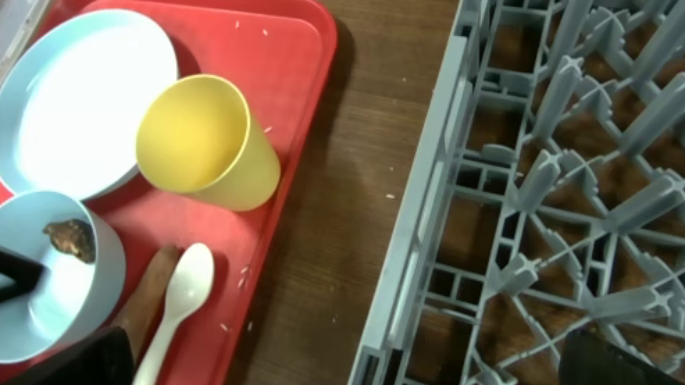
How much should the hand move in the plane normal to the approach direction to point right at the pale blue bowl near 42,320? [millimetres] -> You'd move 233 mm left and 165 mm down.
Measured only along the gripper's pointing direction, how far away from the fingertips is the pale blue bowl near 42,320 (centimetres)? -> Approx. 19.4 cm.
